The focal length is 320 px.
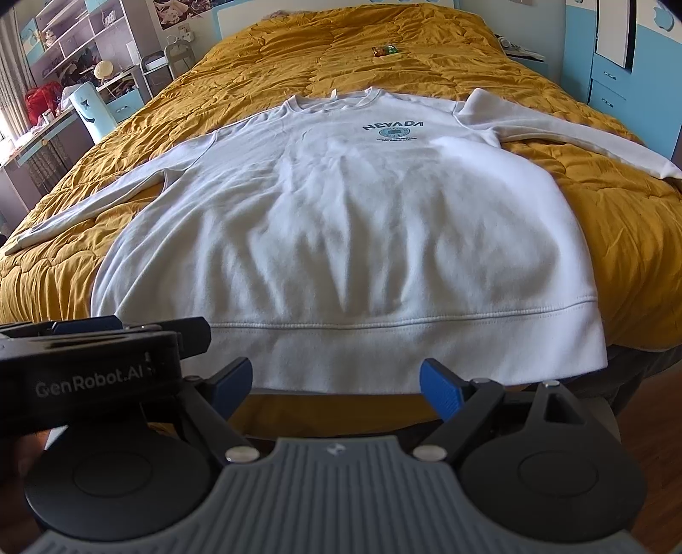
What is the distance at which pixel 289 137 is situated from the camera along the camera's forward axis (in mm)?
479

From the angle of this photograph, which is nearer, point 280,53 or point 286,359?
point 286,359

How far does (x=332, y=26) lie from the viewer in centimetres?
125.6

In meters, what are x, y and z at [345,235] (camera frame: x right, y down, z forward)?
(0.008, -0.039, 0.243)

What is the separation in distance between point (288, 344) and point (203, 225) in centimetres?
14.4

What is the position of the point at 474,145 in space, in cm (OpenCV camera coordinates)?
(15.9, -16.2, 31.5)

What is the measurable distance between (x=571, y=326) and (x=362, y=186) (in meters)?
0.210

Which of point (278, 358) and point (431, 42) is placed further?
point (431, 42)

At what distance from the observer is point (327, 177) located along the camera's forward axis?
12.30 inches

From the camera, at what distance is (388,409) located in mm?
231

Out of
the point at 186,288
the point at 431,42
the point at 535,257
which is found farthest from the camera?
the point at 431,42

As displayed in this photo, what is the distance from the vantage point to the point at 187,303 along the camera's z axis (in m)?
0.240

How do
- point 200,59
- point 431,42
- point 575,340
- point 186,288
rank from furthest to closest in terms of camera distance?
point 200,59
point 431,42
point 186,288
point 575,340

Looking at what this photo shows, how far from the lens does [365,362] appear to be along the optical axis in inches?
8.40

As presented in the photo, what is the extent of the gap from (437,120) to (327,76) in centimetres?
46.5

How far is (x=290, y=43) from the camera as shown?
4.181 feet

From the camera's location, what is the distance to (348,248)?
0.237 meters

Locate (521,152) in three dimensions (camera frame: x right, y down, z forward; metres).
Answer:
(0.238, -0.171, 0.331)

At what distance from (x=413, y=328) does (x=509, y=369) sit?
2.98 inches

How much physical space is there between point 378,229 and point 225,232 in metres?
0.130

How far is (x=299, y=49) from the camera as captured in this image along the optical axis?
4.158ft

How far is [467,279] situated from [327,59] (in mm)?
1216

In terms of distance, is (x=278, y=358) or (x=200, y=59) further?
(x=200, y=59)
